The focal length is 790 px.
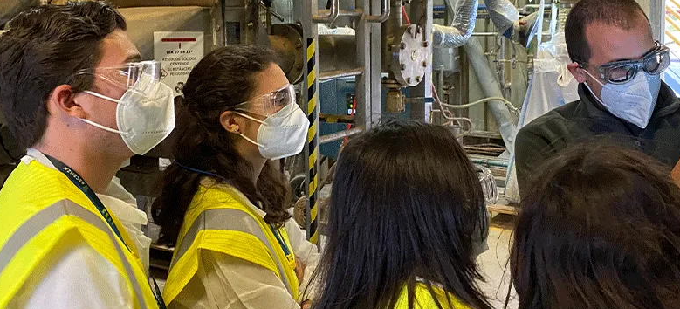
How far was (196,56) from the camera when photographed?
3.86 meters

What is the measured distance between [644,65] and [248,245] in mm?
1021

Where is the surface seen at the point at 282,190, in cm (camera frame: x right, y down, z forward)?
(-15, 9, 205)

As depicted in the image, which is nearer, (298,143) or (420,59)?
(298,143)

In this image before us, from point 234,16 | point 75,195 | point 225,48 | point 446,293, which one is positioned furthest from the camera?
point 234,16

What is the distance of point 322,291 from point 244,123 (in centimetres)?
83

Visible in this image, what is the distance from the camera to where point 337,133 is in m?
4.26

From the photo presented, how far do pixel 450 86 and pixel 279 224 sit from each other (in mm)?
7564

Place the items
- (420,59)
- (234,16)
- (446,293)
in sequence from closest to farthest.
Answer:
(446,293) < (234,16) < (420,59)

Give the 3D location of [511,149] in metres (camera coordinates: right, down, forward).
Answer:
(1.51, -0.04, 6.96)

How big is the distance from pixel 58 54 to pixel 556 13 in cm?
441

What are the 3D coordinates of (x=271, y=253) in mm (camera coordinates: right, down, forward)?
(-151, 216, 1730)

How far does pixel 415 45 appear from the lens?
4809 mm

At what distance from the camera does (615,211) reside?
0.94 m

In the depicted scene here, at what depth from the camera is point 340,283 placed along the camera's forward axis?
115cm

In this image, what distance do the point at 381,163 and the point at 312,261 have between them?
1.09 metres

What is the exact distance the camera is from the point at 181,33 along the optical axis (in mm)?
3763

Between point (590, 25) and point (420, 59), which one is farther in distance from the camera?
point (420, 59)

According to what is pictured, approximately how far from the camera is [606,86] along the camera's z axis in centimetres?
192

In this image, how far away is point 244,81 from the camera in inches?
76.2

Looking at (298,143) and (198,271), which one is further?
(298,143)

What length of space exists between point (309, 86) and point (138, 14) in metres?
0.89

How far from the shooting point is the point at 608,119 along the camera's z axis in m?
1.98
